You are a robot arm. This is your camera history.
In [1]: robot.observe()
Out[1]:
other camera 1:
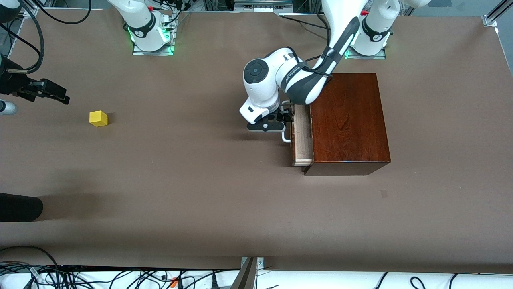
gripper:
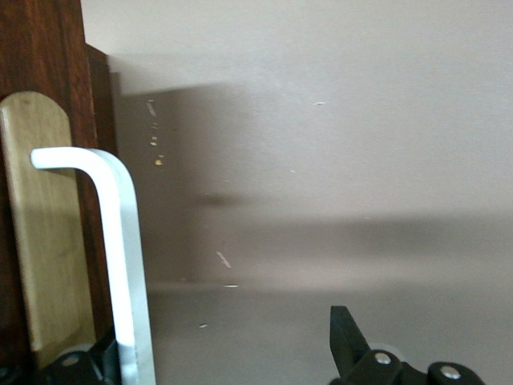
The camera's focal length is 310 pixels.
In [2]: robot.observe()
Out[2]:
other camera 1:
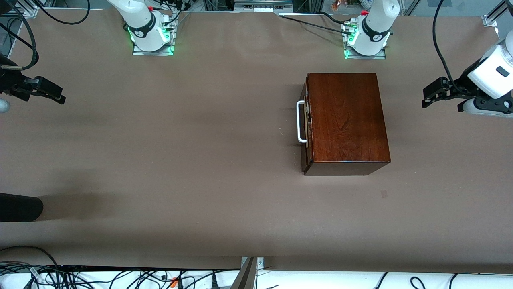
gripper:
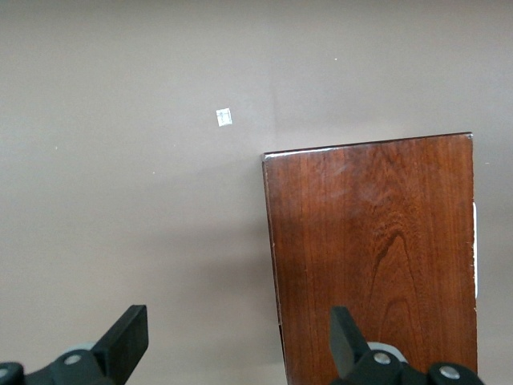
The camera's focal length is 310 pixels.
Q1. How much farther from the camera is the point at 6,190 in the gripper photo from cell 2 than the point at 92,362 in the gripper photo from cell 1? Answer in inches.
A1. 18.5 inches

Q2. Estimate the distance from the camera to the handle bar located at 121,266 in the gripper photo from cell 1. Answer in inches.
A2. 4.3 inches

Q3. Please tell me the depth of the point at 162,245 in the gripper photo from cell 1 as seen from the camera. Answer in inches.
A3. 10.9 inches

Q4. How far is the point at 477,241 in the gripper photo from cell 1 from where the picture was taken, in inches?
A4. 9.0 inches

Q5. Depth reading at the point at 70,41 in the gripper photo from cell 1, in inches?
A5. 5.6 inches

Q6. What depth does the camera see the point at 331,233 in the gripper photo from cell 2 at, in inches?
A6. 15.1 inches

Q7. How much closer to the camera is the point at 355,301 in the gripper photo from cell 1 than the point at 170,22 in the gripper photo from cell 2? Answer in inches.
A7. 11.7 inches

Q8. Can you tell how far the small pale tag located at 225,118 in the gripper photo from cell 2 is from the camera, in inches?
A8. 22.5 inches

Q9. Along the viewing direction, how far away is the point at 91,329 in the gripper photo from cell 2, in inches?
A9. 24.1 inches

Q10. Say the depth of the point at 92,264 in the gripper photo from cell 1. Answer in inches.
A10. 5.7 inches

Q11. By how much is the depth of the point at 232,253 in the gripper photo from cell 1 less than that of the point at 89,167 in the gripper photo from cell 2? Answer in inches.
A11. 12.2 inches

